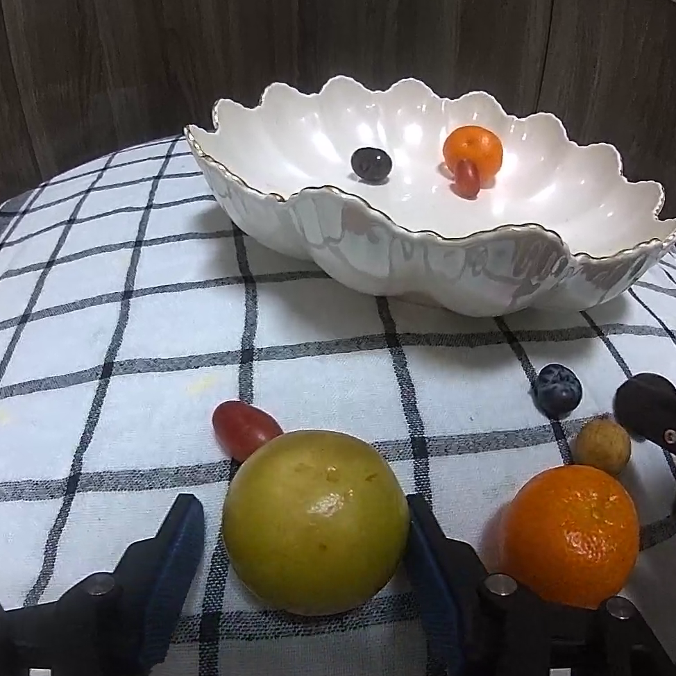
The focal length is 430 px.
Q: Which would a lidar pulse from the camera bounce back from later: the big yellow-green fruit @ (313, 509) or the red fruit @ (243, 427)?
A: The red fruit.
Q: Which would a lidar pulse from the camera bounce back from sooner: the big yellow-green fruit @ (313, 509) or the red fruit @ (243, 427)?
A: The big yellow-green fruit.
